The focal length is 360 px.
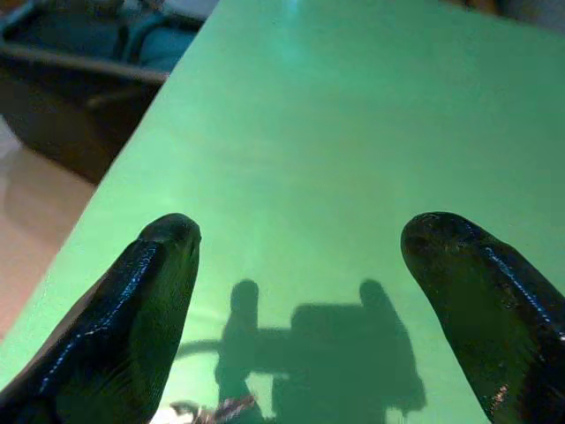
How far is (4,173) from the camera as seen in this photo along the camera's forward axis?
2.915 feet

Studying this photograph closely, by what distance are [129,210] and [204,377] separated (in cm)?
10.9

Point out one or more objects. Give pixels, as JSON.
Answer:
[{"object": "keys", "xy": [208, 412]}]

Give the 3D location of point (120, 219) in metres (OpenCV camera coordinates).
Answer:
(-0.098, 0.008, 0.215)

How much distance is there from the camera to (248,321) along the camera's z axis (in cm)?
19.1

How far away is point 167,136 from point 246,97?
0.249 ft

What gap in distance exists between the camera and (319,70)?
333 millimetres

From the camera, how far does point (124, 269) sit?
0.228 feet

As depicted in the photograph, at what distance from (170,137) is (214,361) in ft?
0.52

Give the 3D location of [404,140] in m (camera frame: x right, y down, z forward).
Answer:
(0.101, -0.054, 0.293)

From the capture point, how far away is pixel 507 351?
0.222ft

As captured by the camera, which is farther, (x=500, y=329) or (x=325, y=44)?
(x=325, y=44)

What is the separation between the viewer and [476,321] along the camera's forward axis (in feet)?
0.25

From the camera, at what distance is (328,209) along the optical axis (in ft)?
0.79

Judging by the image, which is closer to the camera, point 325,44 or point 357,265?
point 357,265

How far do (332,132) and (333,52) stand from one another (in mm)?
117

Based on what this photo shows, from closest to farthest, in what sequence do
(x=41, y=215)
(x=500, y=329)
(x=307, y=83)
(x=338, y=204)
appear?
(x=500, y=329), (x=338, y=204), (x=307, y=83), (x=41, y=215)

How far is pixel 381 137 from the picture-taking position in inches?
11.44
